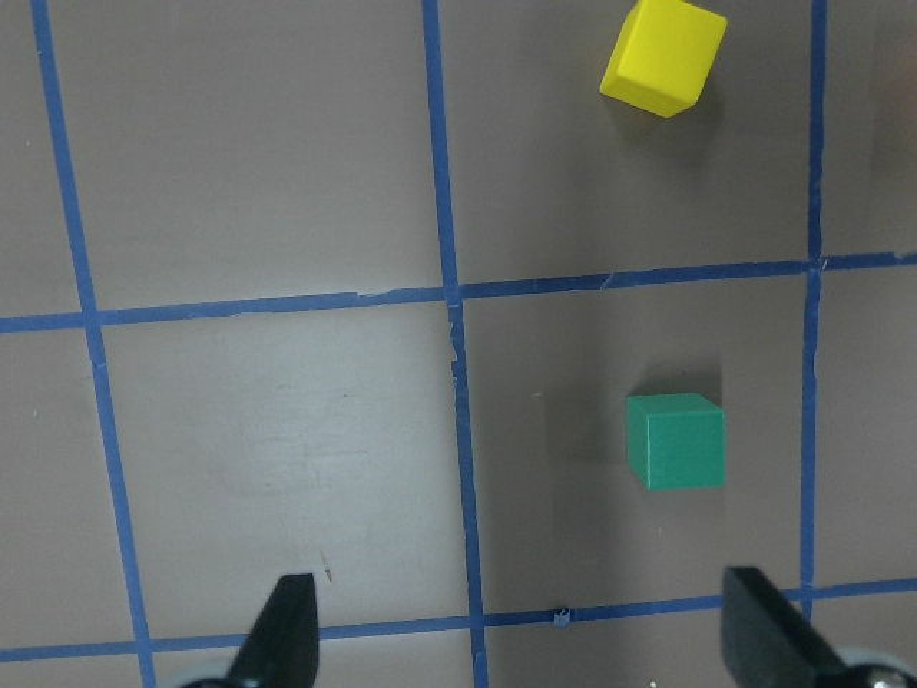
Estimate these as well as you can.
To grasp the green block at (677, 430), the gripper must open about 0.06 m.
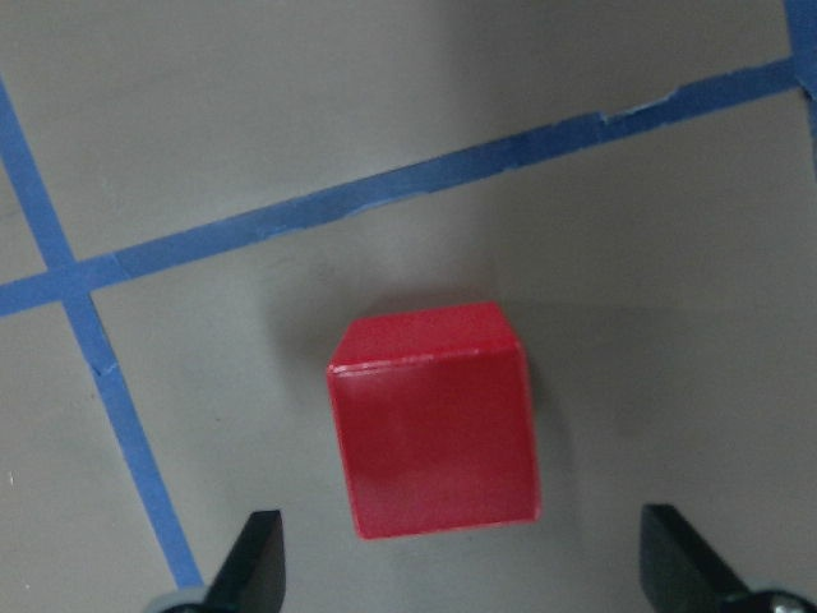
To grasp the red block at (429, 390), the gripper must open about 0.05 m.
